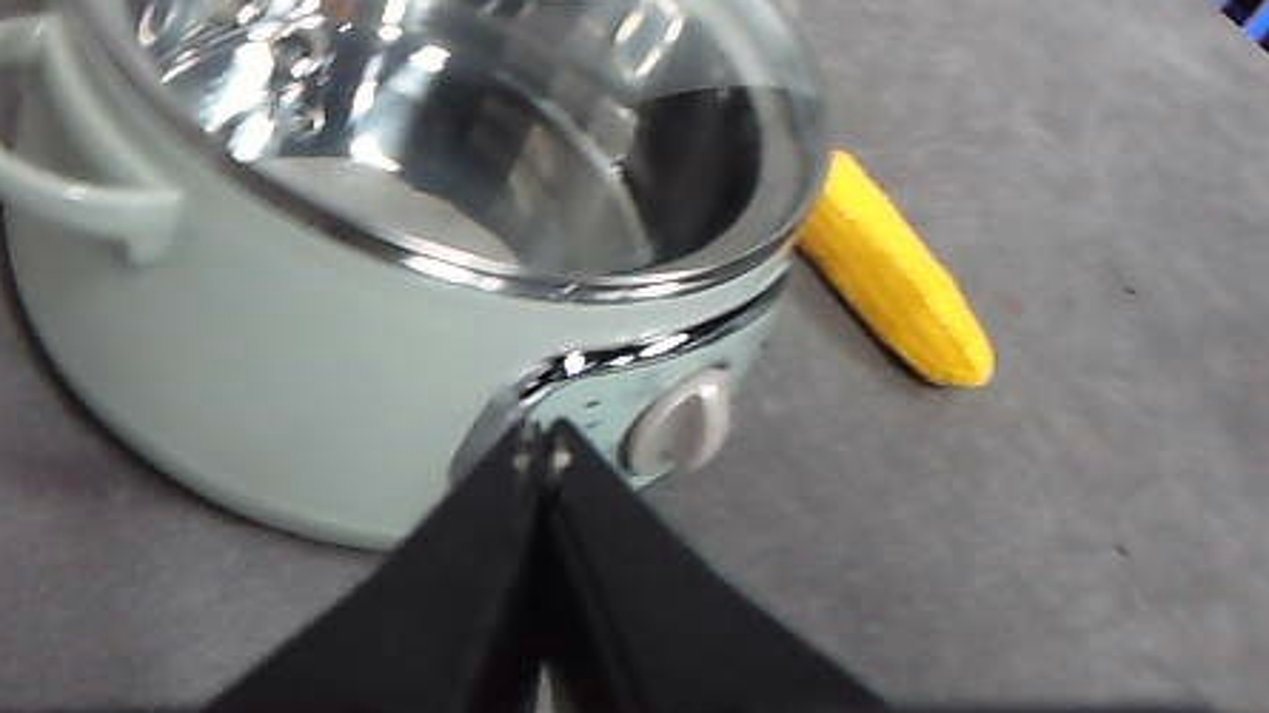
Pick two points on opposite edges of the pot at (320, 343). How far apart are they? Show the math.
Real size ≈ 27.1 cm
Edges: (7, 260), (798, 17)
Size in the image = √((798 − 7)² + (260 − 17)²) = 827 px
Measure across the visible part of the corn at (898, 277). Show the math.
Real size ≈ 4.3 cm
Edges: (857, 315), (931, 249)
Size in the image = √((931 − 857)² + (315 − 249)²) = 99 px
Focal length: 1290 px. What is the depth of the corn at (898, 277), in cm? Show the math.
Depth = focal length × real size / size in the image = 1290 × 4.3 / 99 = 56.0 cm
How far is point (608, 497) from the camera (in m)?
0.11
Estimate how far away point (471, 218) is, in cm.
50.6
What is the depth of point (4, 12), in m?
0.52
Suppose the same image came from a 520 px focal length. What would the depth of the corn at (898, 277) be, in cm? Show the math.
Depth = focal length × real size / size in the image = 520 × 4.3 / 99 = 22.6 cm
